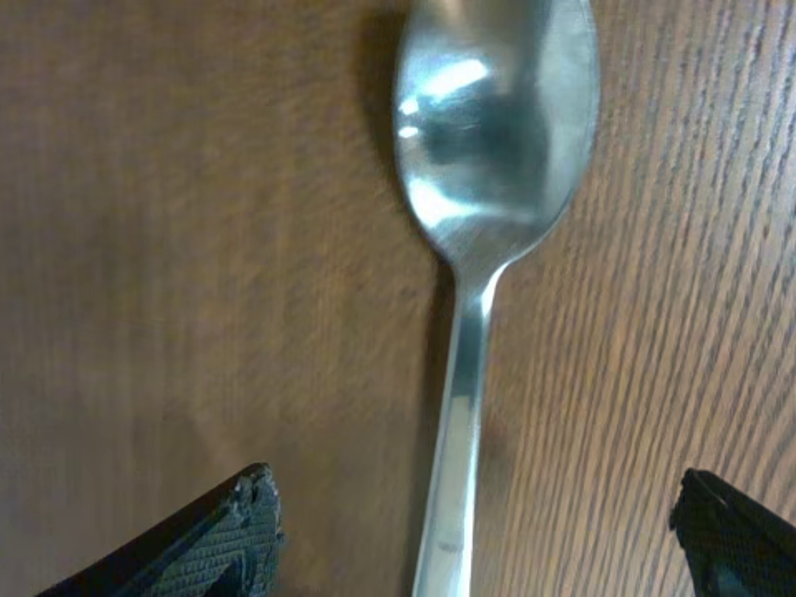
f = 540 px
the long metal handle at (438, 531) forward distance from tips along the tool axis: 35 mm
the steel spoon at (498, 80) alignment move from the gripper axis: 4 mm to the right / 66 mm up
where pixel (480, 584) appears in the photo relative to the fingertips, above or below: below
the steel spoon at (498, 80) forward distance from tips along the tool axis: 44 mm
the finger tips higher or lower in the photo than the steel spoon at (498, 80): lower
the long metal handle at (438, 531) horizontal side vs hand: left
